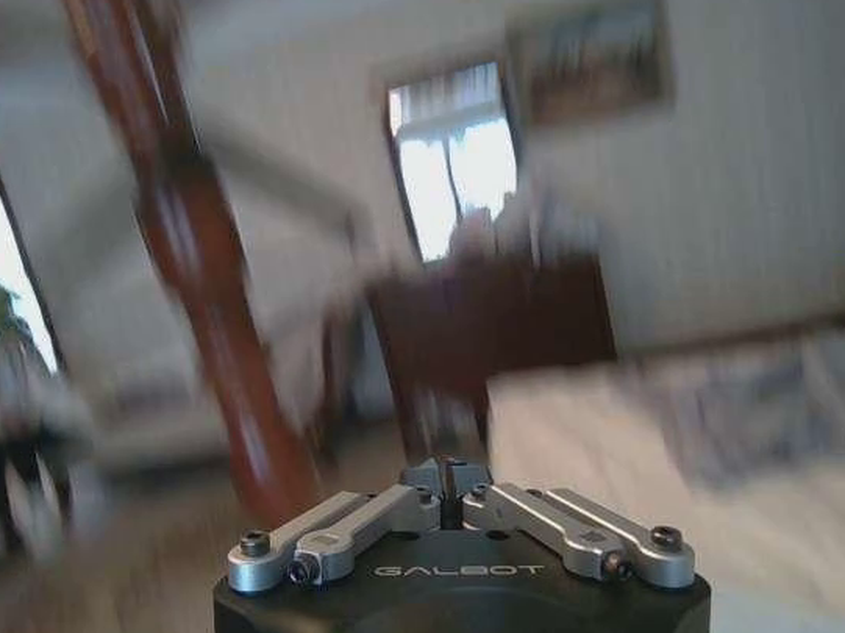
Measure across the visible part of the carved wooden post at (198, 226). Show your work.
True size ≈ 7.4 cm
Opposite edges: (146, 244), (231, 215)
Size in pixels = √((231 - 146)² + (244 - 215)²) = 90 px
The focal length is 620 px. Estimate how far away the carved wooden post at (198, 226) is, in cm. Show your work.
Distance = focal length · true size / size in pixels = 620 · 7.4 / 90 = 51.0 cm
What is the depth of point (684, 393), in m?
1.201
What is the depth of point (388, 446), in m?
3.248
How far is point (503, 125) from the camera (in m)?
3.269
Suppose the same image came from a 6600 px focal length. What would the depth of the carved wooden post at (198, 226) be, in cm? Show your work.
Distance = focal length · true size / size in pixels = 6600 · 7.4 / 90 = 542.7 cm
